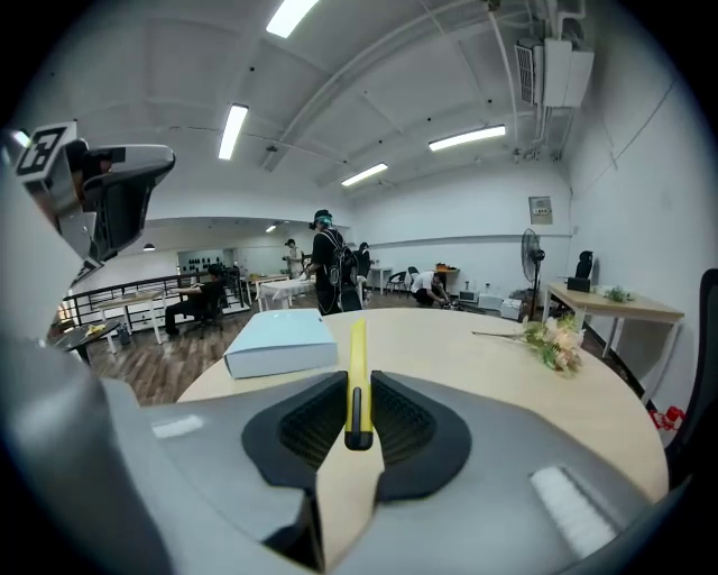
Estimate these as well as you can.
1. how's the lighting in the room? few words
Bright, from ceiling tube lights
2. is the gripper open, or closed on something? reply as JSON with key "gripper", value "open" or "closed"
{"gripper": "closed"}
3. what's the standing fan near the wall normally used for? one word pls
Cooling
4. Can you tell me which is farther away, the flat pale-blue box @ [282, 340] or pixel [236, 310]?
Pixel [236, 310]
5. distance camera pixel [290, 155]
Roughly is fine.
About 10 ft
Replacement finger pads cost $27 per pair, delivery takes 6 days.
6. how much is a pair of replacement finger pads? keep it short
$27 per pair
